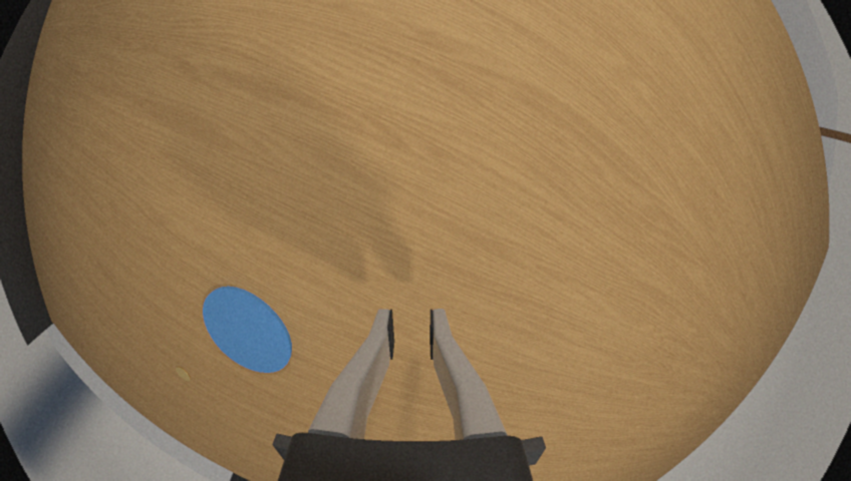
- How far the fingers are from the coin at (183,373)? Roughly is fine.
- Approx. 30 cm
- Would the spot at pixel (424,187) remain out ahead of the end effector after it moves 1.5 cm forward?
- Yes
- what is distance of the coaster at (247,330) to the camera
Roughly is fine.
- Approx. 19 cm
